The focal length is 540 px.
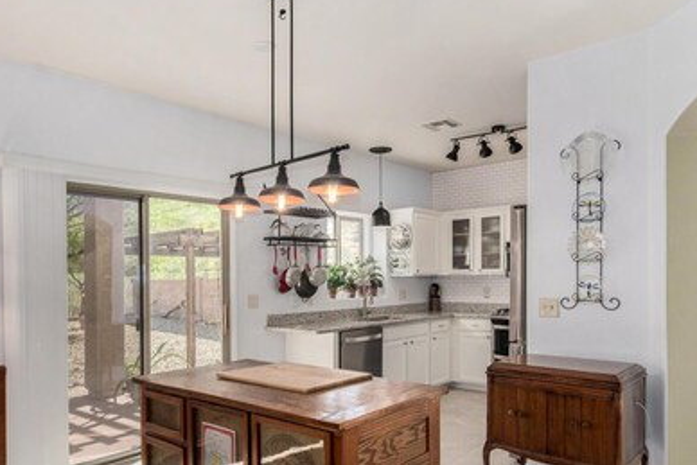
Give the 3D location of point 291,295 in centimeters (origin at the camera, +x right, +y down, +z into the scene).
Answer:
(-56, 63, 523)

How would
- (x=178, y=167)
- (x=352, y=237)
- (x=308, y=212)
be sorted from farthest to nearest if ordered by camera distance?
(x=352, y=237) > (x=308, y=212) > (x=178, y=167)

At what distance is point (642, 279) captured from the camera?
3.24m

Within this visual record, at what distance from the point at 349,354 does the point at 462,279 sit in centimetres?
250

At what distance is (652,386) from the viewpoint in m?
3.14

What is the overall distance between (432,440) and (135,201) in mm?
2929

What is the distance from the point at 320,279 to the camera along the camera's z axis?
537cm

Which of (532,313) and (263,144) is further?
(263,144)

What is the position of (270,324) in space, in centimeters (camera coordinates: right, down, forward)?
(-74, 87, 497)

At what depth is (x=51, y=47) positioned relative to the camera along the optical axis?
3258mm

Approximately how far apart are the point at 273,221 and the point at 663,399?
3355 mm

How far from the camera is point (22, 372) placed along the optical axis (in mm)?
3281

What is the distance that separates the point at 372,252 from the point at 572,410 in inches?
152

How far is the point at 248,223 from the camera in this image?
482cm

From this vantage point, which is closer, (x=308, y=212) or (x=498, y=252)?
(x=308, y=212)

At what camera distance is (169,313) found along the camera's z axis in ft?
14.0

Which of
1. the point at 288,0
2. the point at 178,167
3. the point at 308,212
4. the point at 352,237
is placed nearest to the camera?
the point at 288,0

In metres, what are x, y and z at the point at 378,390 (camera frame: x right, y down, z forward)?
(0.13, 0.70, 2.31)

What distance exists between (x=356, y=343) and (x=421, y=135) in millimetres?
2137

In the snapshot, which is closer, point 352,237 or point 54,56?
point 54,56

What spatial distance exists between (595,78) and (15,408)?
13.7 feet

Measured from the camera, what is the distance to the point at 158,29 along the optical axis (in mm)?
3063

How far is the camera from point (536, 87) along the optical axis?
3.74m
